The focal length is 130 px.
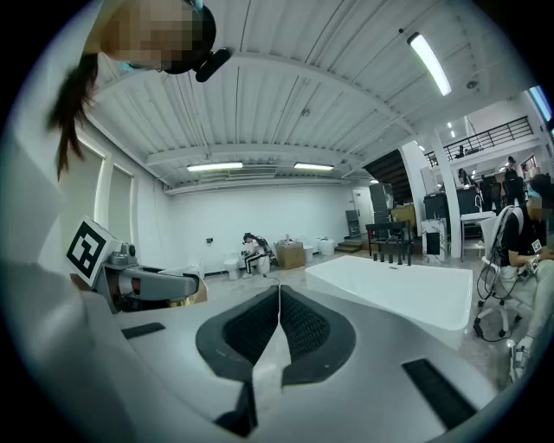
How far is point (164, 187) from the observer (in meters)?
2.927

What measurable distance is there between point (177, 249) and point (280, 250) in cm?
308.7

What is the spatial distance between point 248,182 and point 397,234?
4429 mm

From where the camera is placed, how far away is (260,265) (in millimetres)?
3327

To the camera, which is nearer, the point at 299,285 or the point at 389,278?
the point at 389,278

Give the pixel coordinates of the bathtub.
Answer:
[394, 291]

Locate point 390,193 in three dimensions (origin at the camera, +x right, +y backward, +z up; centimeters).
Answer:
(338.7, -314.8, 83.1)

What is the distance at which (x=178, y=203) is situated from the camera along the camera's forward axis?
3402mm

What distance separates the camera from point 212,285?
2.692 metres

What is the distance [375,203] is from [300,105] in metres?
3.426

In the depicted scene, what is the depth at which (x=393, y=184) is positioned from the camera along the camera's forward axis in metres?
3.648

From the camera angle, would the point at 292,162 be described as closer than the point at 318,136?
No

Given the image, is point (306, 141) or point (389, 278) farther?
point (306, 141)

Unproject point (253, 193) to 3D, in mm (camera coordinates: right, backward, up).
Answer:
(-806, -4064, 884)

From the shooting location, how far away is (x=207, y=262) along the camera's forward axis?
3.463 meters

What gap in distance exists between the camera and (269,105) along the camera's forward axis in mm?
1582

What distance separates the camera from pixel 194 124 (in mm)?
1606

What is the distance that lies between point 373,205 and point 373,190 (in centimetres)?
45.8
